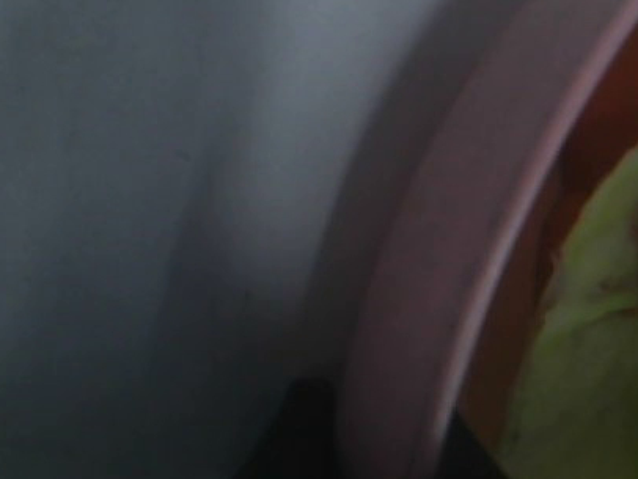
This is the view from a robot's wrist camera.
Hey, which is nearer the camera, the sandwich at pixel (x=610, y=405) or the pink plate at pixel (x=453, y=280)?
The pink plate.
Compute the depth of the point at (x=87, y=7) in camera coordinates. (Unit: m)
0.09 meters.
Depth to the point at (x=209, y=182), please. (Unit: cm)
11 centimeters.
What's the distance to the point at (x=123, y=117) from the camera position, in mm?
97 millimeters.
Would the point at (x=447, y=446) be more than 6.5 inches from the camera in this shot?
No.
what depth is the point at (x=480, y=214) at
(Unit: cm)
8 centimeters.
